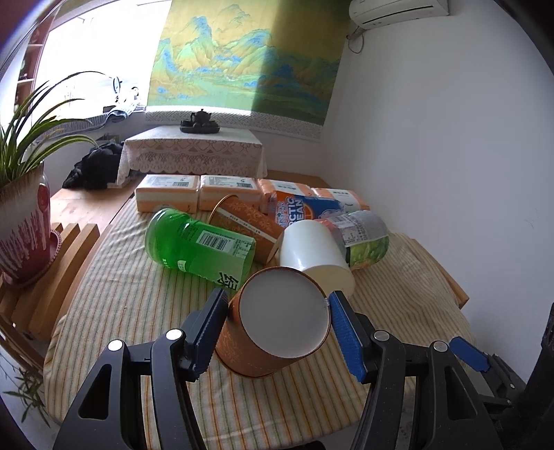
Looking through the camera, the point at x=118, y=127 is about 118.0 cm away.
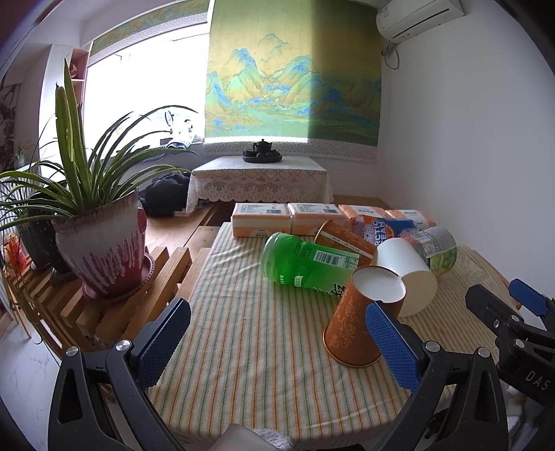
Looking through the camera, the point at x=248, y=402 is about 14.1 cm away.
